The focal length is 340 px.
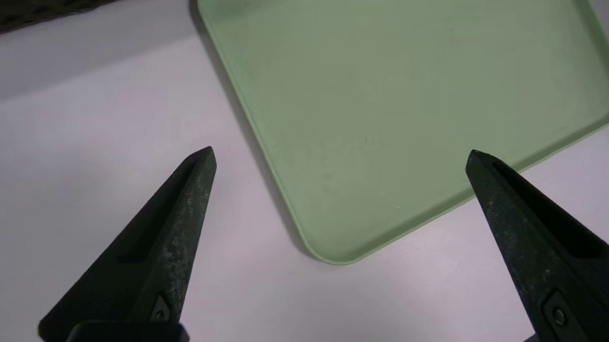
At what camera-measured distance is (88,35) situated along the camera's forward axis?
0.27 meters

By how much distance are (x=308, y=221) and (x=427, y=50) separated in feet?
0.65

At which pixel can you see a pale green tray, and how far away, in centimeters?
[399,85], 30.7 centimeters

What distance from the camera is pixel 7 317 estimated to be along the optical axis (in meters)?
0.24

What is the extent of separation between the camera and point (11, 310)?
23.7cm

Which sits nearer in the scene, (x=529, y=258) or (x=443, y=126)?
(x=529, y=258)

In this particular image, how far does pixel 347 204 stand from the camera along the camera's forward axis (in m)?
0.28

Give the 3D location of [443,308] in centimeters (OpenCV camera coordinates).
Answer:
(12.2, 12.1, 29.0)

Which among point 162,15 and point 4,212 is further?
point 162,15

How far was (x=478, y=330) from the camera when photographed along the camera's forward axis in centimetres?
29.3

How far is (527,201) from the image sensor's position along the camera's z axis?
0.09 m

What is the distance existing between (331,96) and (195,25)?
0.426ft

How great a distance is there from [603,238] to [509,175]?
0.33 metres

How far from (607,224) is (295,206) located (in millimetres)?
319

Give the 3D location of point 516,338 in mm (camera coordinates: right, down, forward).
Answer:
(193, 152, 298)

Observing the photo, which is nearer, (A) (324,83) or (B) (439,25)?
(A) (324,83)

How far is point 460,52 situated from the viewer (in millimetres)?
323

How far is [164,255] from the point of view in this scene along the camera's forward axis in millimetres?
80
